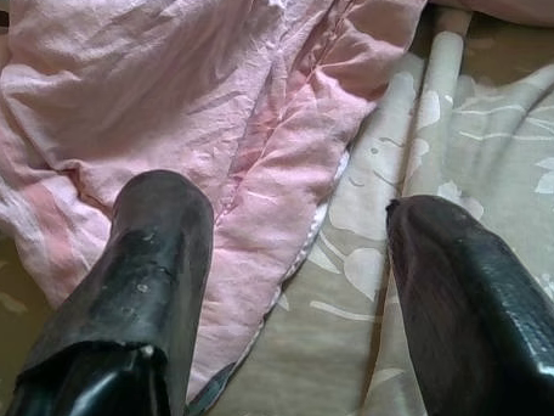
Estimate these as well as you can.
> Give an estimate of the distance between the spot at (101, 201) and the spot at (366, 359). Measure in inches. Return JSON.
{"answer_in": 6.4}
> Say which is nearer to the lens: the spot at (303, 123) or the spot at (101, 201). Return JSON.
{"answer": "spot at (101, 201)"}
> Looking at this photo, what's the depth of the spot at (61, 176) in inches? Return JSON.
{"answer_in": 9.3}
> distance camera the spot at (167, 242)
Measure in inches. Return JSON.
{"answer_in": 2.8}
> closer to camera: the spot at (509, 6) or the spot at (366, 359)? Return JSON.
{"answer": "spot at (366, 359)"}
